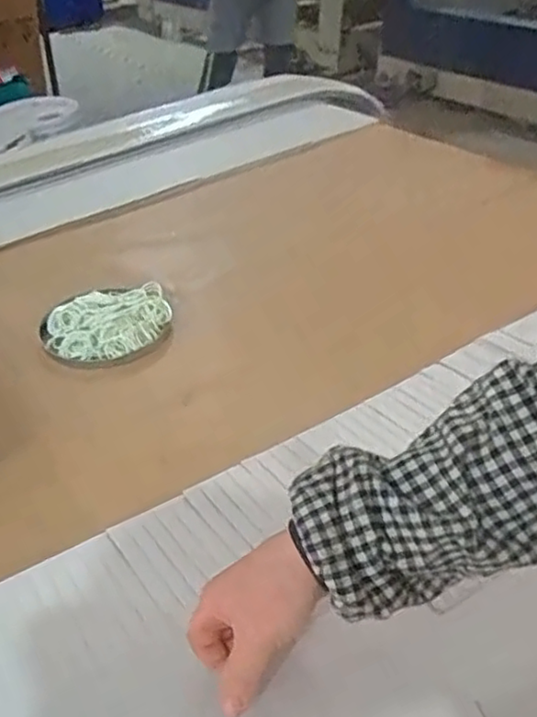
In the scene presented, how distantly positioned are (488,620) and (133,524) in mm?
291

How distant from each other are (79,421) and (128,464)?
71 millimetres

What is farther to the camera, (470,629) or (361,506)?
(470,629)

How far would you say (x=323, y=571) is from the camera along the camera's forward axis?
1.212ft

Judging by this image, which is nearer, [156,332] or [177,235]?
[156,332]

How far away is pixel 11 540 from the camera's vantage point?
627mm

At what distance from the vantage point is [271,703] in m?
0.420

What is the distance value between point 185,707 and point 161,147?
1.102 metres

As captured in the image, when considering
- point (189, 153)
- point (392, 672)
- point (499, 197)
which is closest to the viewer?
point (392, 672)

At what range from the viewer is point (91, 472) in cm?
69.2

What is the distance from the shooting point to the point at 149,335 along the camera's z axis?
805 mm

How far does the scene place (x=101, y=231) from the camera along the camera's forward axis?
3.419ft

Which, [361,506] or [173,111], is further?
[173,111]

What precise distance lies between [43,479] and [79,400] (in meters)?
0.099

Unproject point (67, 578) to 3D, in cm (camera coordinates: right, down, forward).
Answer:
(-16.4, 17.9, 52.1)

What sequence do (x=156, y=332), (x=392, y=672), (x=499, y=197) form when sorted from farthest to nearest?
(x=499, y=197) → (x=156, y=332) → (x=392, y=672)

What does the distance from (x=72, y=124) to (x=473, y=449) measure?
2000 millimetres

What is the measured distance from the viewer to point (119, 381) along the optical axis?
75.9 centimetres

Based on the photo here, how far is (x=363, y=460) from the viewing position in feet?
1.289

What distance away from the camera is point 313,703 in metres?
0.425

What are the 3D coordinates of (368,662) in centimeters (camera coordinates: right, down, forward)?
(6.8, 20.6, 44.6)

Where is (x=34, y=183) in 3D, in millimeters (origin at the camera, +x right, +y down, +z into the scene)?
(-408, -301, 1169)

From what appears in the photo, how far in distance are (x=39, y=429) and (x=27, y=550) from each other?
130mm
